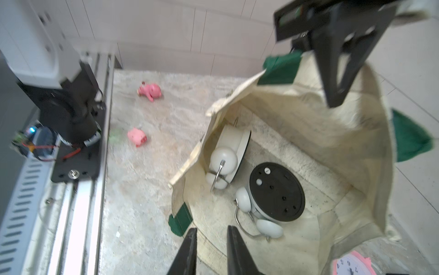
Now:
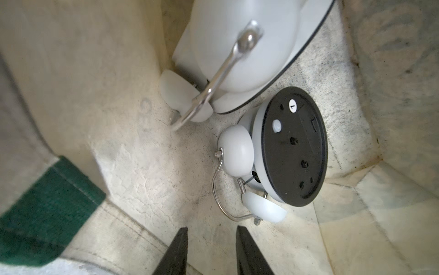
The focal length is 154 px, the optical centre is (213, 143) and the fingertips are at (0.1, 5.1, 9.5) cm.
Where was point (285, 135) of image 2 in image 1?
[265, 185]
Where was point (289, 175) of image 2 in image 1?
[274, 206]
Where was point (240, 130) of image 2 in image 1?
[242, 188]
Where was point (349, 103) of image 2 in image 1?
[306, 159]
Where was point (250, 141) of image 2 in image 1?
[246, 192]
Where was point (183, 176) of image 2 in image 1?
[221, 214]
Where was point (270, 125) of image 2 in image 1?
[254, 182]
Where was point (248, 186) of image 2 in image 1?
[256, 216]
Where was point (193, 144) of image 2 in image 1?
[223, 199]
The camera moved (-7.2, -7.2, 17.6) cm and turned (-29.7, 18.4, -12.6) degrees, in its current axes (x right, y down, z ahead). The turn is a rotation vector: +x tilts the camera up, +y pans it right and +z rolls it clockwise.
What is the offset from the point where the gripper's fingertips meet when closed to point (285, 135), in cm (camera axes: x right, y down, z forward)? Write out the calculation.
In image 1: (265, 185)
Lens distortion: small
With the camera's turn undone = (265, 185) rotated by (29.7, -18.4, 12.6) degrees = (212, 108)
Parallax in x = 212 − 285 = -73 px
Pixels from centre = 212 − 213 = -1 px
Depth = (focal length × move right − pixels from centre × move ahead) ÷ parallax = (154 × (-7.2) − (-1) × 17.6) ÷ (-73) = (-1108.8 − (-17.6)) ÷ (-73) = -1091.2 ÷ (-73) = 14.9 cm
Right of the camera = (x − centre x) × depth ÷ focal length = (285 − 213) × 14.9 ÷ 154 = 7.0 cm
Down from the camera = (y − centre y) × depth ÷ focal length = (135 − 143) × 14.9 ÷ 154 = -0.8 cm
Offset = (right, down, depth) − fingertips = (7.0, -0.8, 14.9) − (0.1, 5.1, 9.5) = (6.9, -5.9, 5.4) cm
Between the fingers? no
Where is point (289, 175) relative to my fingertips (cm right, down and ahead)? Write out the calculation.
In image 1: (274, 206)
Lens distortion: small
With the camera's turn undone = (274, 206) rotated by (29.7, -18.4, 12.6) degrees = (214, 127)
Parallax in x = 214 − 289 = -75 px
Pixels from centre = 214 − 213 = 1 px
Depth = (focal length × move right − pixels from centre × move ahead) ÷ parallax = (154 × (-7.2) − 1 × 17.6) ÷ (-75) = (-1108.8 − 17.6) ÷ (-75) = -1126.4 ÷ (-75) = 15.0 cm
Right of the camera ≈ 7.5 cm
Down from the camera ≈ 2.9 cm
Offset = (right, down, depth) − fingertips = (7.5, 2.9, 15.0) − (0.1, 5.1, 9.5) = (7.4, -2.2, 5.5) cm
Between the fingers? no
